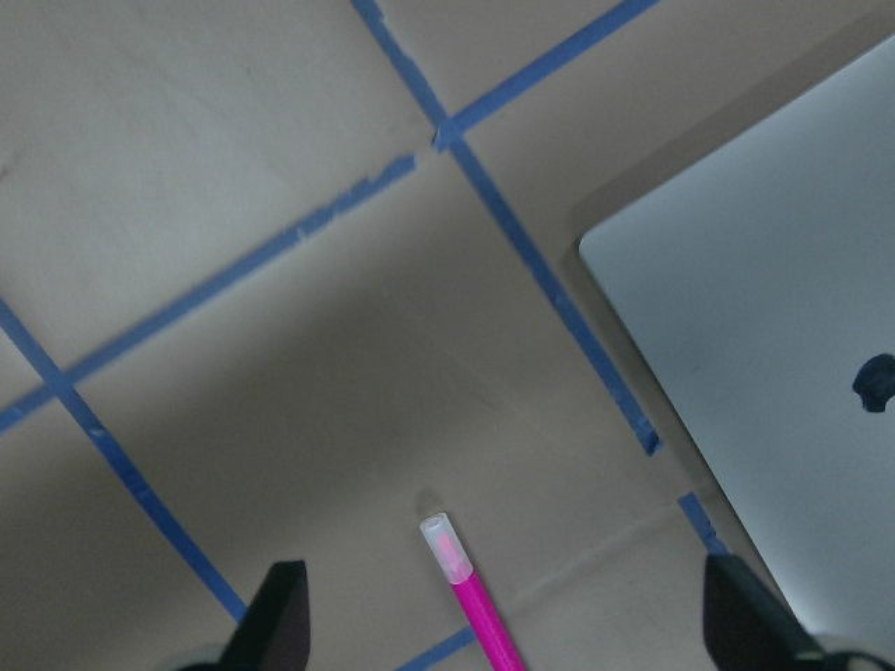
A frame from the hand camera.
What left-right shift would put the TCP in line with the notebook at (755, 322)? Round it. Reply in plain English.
Roughly 0.14 m to the right for the notebook at (755, 322).
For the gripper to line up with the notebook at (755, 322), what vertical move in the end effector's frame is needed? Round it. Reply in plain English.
Nudge it 0.05 m up.
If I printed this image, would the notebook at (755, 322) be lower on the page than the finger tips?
No.
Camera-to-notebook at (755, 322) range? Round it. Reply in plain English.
That's 0.32 m.
